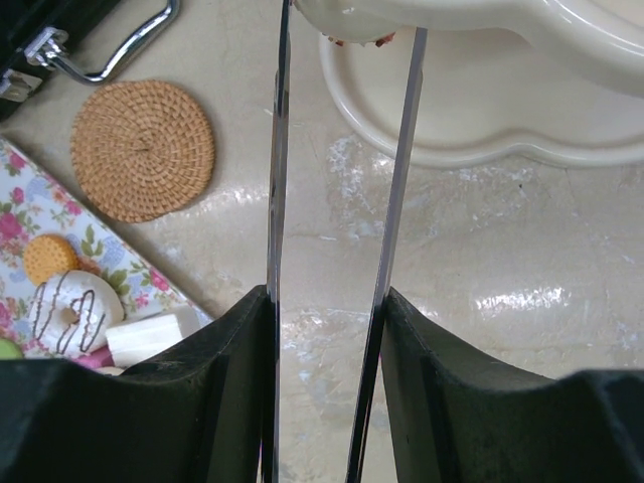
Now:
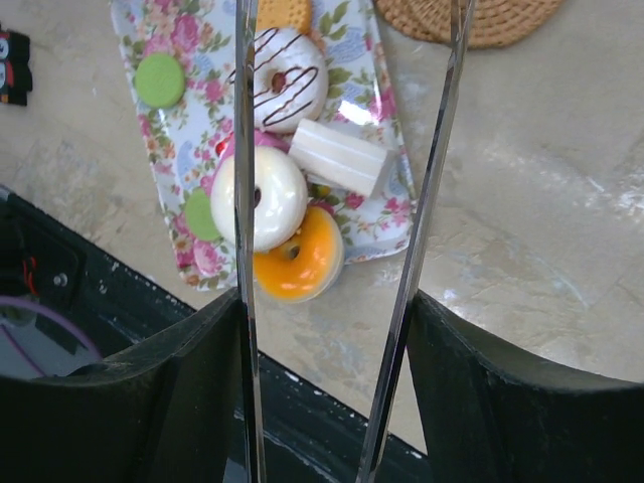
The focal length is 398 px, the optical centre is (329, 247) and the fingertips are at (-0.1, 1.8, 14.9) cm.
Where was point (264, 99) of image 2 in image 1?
[70, 334]
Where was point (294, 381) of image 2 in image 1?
out of view
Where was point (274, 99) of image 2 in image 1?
[77, 329]
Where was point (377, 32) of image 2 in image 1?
[118, 237]
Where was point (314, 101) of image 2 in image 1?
[106, 311]
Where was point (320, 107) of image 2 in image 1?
[118, 308]
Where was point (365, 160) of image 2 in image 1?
[165, 331]
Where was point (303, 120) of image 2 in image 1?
[107, 330]
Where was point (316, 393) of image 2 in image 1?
out of view
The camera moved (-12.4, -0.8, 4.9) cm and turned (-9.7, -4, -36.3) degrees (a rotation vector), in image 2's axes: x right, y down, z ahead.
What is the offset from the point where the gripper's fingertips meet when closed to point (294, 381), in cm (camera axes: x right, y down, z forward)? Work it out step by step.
Match in image 1: out of view, so can't triangulate
Depth by eye ≈ 33.4 cm
Right of the camera = (x - centre x) · depth / focal length = (294 - 329) · 33.4 / 398 = -2.9 cm
Down from the camera = (y - centre y) · depth / focal length = (381 - 247) · 33.4 / 398 = 11.2 cm
Offset = (right, down, depth) - fingertips = (-2.9, 11.2, 33.4) - (-0.1, 1.8, 14.9) = (-2.8, 9.4, 18.5) cm
Between the fingers? no
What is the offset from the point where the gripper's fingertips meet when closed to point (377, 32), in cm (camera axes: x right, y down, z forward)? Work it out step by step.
Match in image 1: (118, 237)
Lens distortion: small
With the camera's turn undone = (118, 237) rotated by (9.7, 4, 36.3) degrees = (210, 57)
Disparity in x = 210 - 377 = -167 px
Pixels from centre = 210 - 329 = -119 px
Depth = (focal length · move right - pixels from centre · move ahead) / disparity = (398 · (-12.4) - (-119) · 4.9) / (-167) = (-4935.2 - (-583.1)) / (-167) = -4352.1 / (-167) = 26.1 cm
Right of the camera ≈ 3.2 cm
Down from the camera ≈ -14.3 cm
Offset = (right, down, depth) - fingertips = (3.2, -14.3, 26.1) - (-0.1, 1.8, 14.9) = (3.3, -16.1, 11.2) cm
Between the fingers? no
